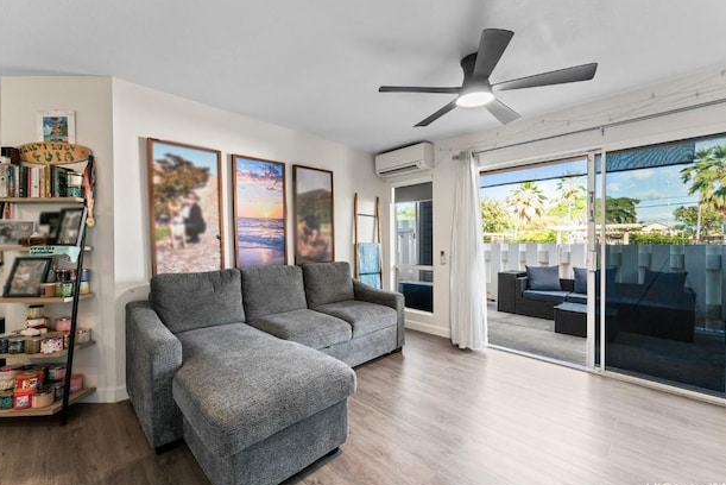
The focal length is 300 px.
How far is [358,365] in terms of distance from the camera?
9.61 feet

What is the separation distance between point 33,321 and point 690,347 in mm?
4936

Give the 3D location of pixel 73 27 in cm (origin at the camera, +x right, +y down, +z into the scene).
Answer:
(-167, -124, 175)

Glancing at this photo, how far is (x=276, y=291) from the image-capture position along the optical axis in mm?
2960

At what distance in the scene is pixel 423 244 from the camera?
4.18 metres

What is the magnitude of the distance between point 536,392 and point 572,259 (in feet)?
13.6

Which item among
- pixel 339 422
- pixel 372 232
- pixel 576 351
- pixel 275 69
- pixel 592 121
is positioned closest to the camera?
pixel 339 422

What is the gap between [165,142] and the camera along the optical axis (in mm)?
2540

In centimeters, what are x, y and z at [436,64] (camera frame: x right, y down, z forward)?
(52, -124, 211)

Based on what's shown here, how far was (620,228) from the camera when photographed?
2.69m

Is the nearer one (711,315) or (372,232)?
(711,315)

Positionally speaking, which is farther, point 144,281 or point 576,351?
point 576,351

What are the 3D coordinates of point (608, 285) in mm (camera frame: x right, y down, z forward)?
(2249, 396, 2756)

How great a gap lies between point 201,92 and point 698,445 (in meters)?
4.20

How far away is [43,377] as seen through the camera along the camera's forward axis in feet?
6.91

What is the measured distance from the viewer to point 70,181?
2157mm

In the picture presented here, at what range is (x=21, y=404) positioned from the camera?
6.45 ft

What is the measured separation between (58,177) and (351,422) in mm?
2655

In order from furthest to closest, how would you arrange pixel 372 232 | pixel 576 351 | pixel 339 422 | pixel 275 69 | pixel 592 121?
pixel 372 232 > pixel 576 351 > pixel 592 121 > pixel 275 69 > pixel 339 422

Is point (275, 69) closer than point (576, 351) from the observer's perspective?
Yes

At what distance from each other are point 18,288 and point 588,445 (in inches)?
151

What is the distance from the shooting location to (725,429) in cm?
191

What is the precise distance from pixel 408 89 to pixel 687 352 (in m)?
3.03
